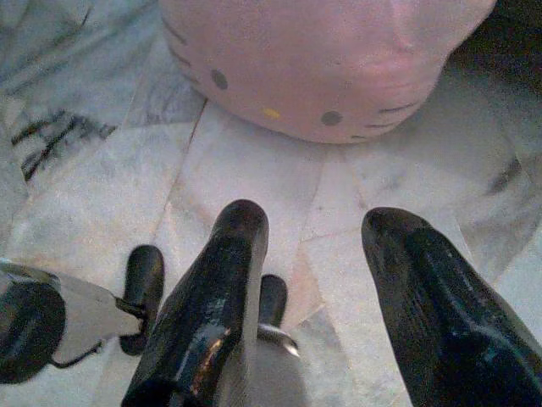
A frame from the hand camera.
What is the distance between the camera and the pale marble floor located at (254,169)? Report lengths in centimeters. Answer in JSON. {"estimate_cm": 65.3}
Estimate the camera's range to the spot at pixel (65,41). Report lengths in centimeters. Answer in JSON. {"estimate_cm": 70.8}
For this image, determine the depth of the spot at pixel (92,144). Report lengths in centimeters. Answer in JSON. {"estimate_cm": 66.7}
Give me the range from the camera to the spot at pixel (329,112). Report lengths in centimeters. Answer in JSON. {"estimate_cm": 50.1}
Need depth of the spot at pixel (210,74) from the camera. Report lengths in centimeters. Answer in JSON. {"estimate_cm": 52.8}
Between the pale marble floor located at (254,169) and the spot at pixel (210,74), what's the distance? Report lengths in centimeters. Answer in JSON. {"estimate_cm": 19.5}
